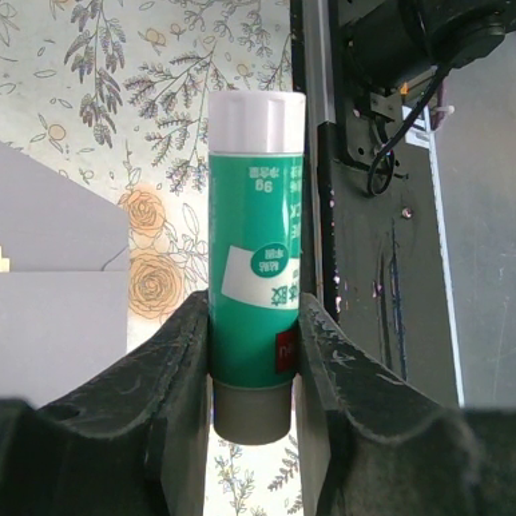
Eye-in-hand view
From the image, estimate how long the green glue stick really is. No need to be exact. Say it as you would aloud. three inches
